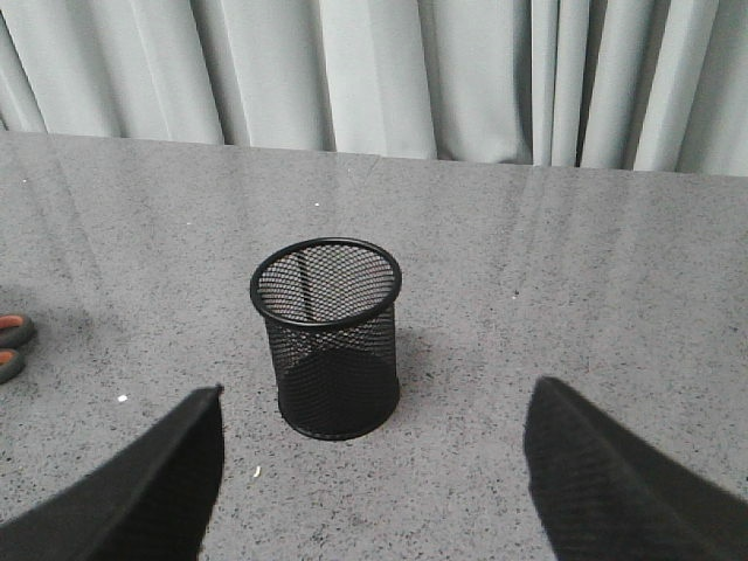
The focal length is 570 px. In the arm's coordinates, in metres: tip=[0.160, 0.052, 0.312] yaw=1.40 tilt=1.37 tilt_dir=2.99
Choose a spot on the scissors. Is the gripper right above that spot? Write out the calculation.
Scissors: pixel (16, 326)
Where the gripper would land: below the picture
Gap right in the picture: about -0.294 m
Gap up in the picture: about 0.282 m
Picture right, in the arm's axes = (cos(yaw), sin(yaw)) = (cos(1.40), sin(1.40)) = (0.170, 0.985)
Picture up, in the arm's axes = (-sin(yaw), cos(yaw)) = (-0.985, 0.170)
Move = gap right * picture right + gap up * picture up = -0.294 * (0.170, 0.985) + 0.282 * (-0.985, 0.170) = (-0.328, -0.242) m
Goal = tip + move = (0.160, 0.052) + (-0.328, -0.242) = (-0.168, -0.190) m
Distance to move = sqrt((-0.328)^2 + (-0.242)^2) = 0.408 m
Lined up (within 0.02 m)? 0.408 >= 0.02, so no
